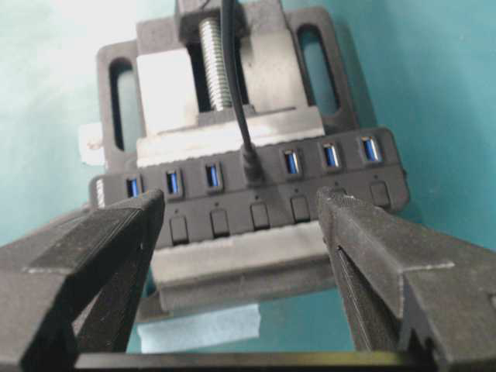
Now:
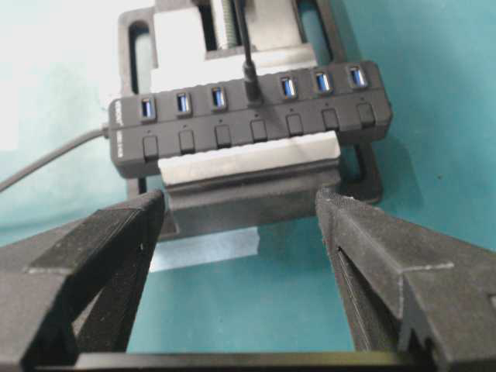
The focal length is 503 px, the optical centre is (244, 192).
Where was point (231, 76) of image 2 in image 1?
[227, 146]
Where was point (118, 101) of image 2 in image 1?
[100, 179]
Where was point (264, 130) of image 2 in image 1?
[266, 215]
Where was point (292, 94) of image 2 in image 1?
[297, 171]
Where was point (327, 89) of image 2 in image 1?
[336, 165]
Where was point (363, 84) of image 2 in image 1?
[376, 158]
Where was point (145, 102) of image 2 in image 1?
[130, 181]
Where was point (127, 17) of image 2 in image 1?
[107, 53]
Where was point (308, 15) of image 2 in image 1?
[310, 47]
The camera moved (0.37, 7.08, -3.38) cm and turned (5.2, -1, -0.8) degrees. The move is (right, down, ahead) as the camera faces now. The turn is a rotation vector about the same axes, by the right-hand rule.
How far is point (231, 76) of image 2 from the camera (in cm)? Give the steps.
Same point in image 1: (227, 146)
Lens distortion: small
With the camera's turn undone = (227, 146) rotated by (-5.2, 1, 0.8) degrees = (236, 192)
Disparity in y = 192 - 76 = 116 px
Pixels from centre = 192 - 192 = 0 px
Depth = (focal length * move down - pixels from centre * move ahead) / disparity = (503 * 7.08 - 0 * (-3.38)) / 116 = (3561.24 - 0) / 116 = 3561.24 / 116 = 30.7 cm
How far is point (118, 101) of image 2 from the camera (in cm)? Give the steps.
Same point in image 1: (100, 179)
Lens distortion: small
With the camera's turn undone = (100, 179) rotated by (-5.2, 1, 0.8) degrees = (109, 223)
Disparity in y = 223 - 101 = 122 px
Pixels from centre = 223 - 192 = 31 px
Depth = (focal length * move down - pixels from centre * move ahead) / disparity = (503 * 7.08 - 31 * (-3.38)) / 122 = (3561.24 - (-104.78)) / 122 = 3666.02 / 122 = 30.0 cm
